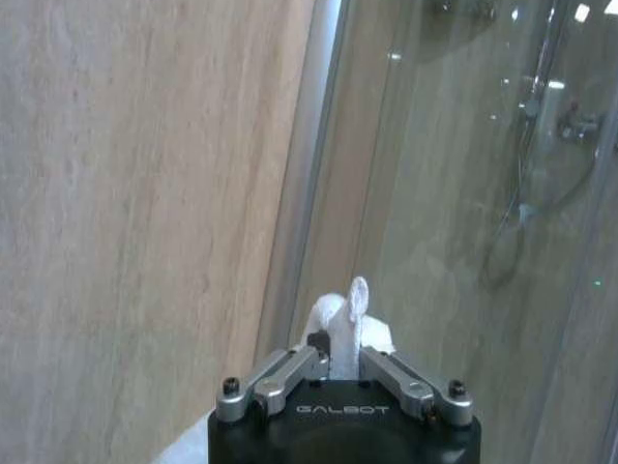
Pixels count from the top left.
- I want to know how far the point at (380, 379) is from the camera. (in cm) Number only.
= 13.9
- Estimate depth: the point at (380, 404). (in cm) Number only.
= 12.6
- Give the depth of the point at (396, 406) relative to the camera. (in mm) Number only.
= 124
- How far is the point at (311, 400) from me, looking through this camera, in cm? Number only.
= 12.8
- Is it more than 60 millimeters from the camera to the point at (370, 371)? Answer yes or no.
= Yes
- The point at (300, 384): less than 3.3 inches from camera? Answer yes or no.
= No
